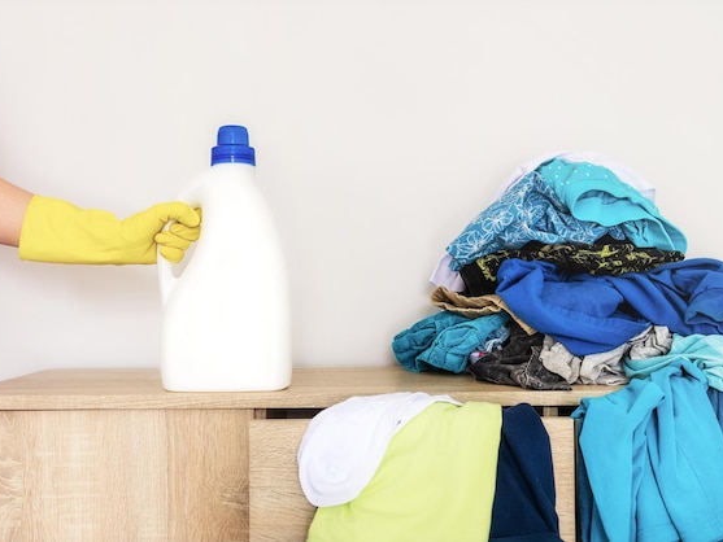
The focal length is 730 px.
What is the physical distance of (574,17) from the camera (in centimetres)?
149

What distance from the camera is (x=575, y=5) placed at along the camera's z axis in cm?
149

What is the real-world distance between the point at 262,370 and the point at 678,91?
1.05 meters

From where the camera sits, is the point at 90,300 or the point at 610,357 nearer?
the point at 610,357

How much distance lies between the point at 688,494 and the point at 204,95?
3.61 ft

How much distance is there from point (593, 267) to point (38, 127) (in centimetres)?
108

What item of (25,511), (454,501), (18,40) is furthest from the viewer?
(18,40)

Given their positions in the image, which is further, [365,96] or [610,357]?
[365,96]

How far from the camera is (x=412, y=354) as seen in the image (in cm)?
130

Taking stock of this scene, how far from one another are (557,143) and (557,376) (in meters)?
0.60

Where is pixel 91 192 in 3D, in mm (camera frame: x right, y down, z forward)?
(-531, -154, 1438)

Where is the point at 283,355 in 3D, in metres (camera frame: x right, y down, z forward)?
(-0.11, 0.12, 1.06)

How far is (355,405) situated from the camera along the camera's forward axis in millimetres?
890

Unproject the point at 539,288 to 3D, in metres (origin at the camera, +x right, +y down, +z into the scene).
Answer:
(0.26, 0.03, 1.08)

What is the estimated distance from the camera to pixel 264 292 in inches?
41.2

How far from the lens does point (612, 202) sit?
1148mm

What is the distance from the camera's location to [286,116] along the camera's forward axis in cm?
145

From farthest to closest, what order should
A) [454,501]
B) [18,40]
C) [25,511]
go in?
[18,40]
[25,511]
[454,501]

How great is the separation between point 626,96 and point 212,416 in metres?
1.05

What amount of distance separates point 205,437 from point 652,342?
2.16 ft

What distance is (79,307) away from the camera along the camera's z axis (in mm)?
1440

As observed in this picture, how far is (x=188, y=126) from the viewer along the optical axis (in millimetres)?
1447

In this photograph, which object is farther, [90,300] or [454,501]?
[90,300]
